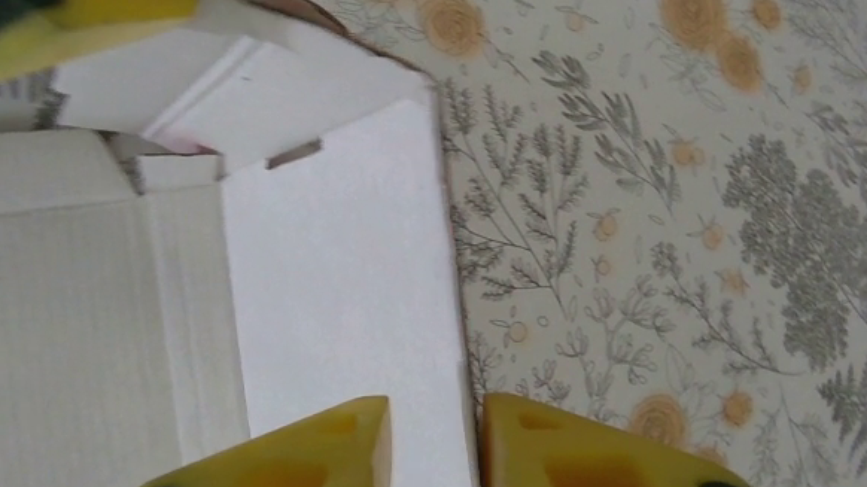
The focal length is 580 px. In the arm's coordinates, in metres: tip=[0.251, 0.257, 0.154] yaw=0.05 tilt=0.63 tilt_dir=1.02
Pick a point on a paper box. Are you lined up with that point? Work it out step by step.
Paper box: pixel (146, 325)
Going straight down, the gripper lands at: (295, 319)
Offset right in the image ≈ -0.051 m
Offset up in the image ≈ 0.002 m
Image right, in the arm's axes = (cos(yaw), sin(yaw)) = (cos(0.05), sin(0.05)) = (0.999, 0.050)
Image up, in the arm's axes = (-sin(yaw), cos(yaw)) = (-0.050, 0.999)
Move = offset right × image right + offset up × image up = -0.051 × (0.999, 0.050) + 0.002 × (-0.050, 0.999) = (-0.051, -0.001) m
New position = tip + move = (0.251, 0.257) + (-0.051, -0.001) = (0.200, 0.256) m
Distance to move = √((-0.051)² + (-0.001)²) = 0.051 m
Lined up (within 0.02 m)? 0.051 ≥ 0.02, so no
